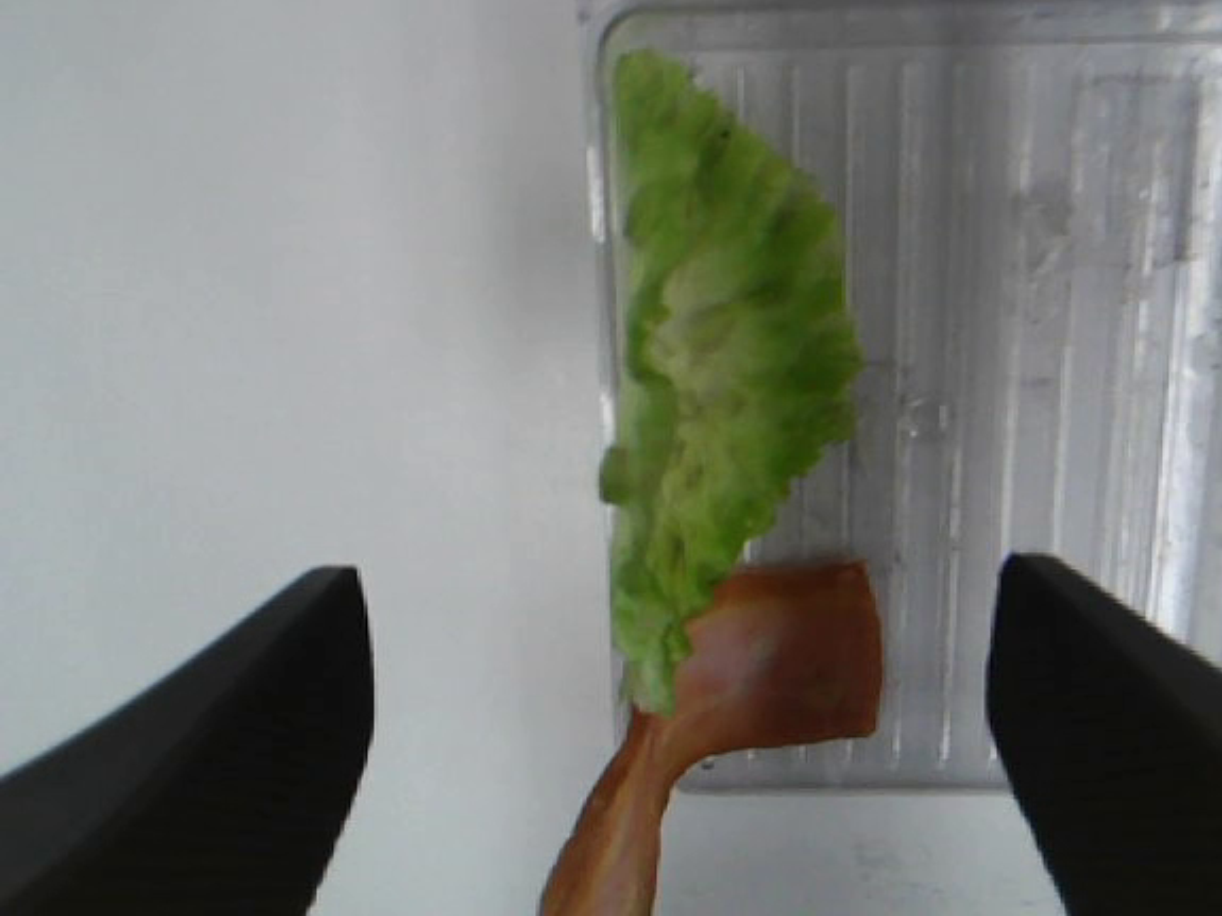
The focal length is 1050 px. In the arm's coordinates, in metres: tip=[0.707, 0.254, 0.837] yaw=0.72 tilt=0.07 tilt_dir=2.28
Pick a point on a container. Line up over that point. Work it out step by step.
Container: pixel (1078, 130)
Where the gripper would land: (668, 383)
Error right in the image ≈ 0.083 m
Error up in the image ≈ 0.049 m
Image right, in the arm's axes = (cos(yaw), sin(yaw)) = (cos(0.72), sin(0.72)) = (0.752, 0.659)
Image up, in the arm's axes = (-sin(yaw), cos(yaw)) = (-0.659, 0.752)
Move = error right × image right + error up × image up = 0.083 × (0.752, 0.659) + 0.049 × (-0.659, 0.752) = (0.030, 0.092) m
New position = tip + move = (0.707, 0.254) + (0.030, 0.092) = (0.737, 0.346) m
Length of the move = √(0.030² + 0.092²) = 0.097 m
Lined up already (within 0.02 m)? 0.097 ≥ 0.02, so no
